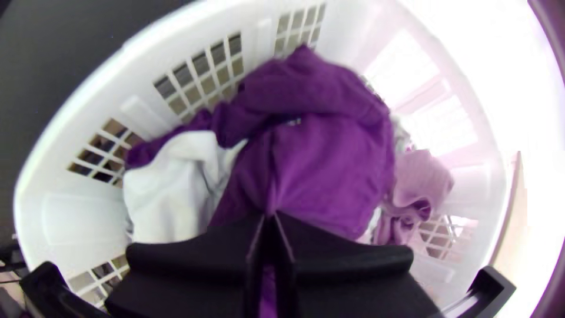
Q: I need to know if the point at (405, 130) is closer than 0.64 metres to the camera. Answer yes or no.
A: yes
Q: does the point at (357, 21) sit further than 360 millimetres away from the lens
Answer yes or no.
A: no
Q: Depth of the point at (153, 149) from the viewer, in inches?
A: 7.8 inches
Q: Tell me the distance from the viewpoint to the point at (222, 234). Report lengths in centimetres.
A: 6.3 centimetres
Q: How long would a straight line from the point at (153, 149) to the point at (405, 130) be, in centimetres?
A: 37.5 centimetres
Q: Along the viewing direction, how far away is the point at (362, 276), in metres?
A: 0.038 metres
